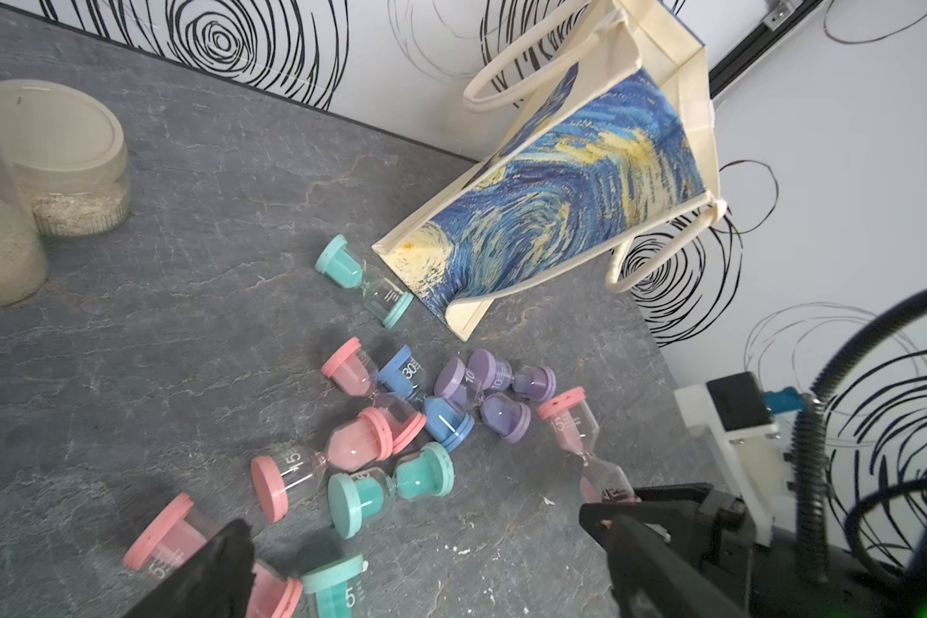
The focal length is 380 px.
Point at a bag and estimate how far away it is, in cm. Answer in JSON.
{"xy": [603, 163], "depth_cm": 33.6}
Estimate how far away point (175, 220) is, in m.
0.354
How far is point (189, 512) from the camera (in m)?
0.255
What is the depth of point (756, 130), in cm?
65.1
